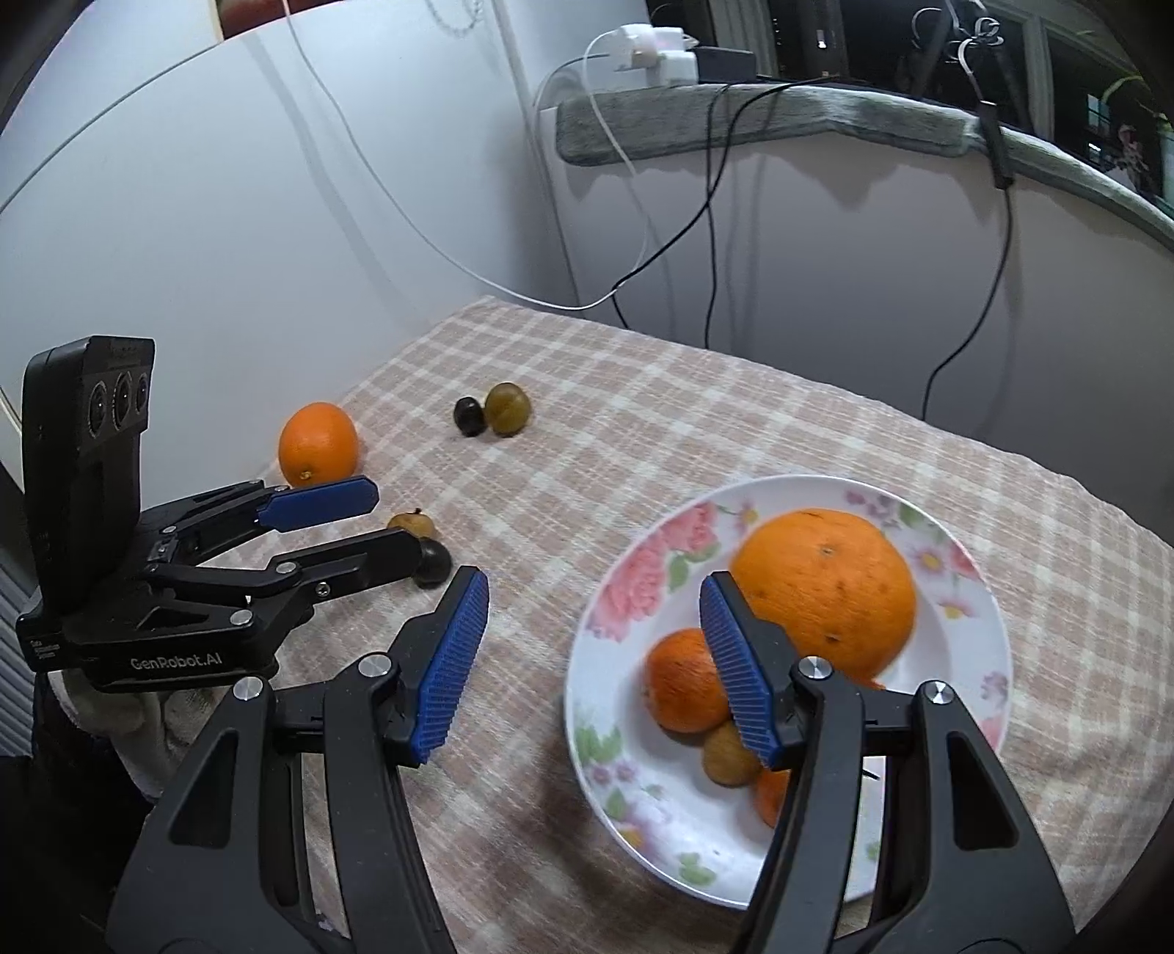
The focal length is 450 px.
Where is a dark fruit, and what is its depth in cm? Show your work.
Pixel: (507, 405)
Opposite edges: (489, 391), (524, 426)
Span in the image = √((524 − 489)² + (426 − 391)²) = 49 px
Actual span ≈ 3.4 cm
Depth = focal length × actual span ÷ span in the image = 450 × 3.4 ÷ 49 = 31.2 cm
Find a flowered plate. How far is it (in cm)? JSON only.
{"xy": [695, 833], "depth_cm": 11.2}
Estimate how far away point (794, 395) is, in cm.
27.8
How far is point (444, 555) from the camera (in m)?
0.233
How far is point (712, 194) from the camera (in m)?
0.375
